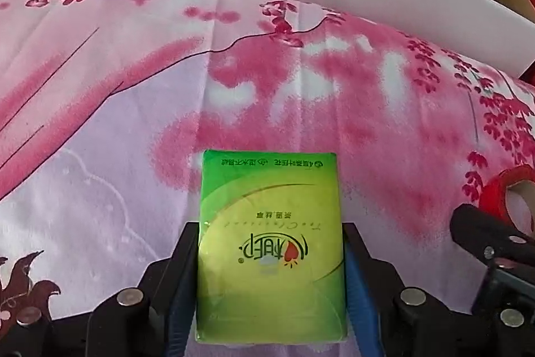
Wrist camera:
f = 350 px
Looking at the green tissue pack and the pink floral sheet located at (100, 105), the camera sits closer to the green tissue pack.
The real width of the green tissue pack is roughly 44 mm.
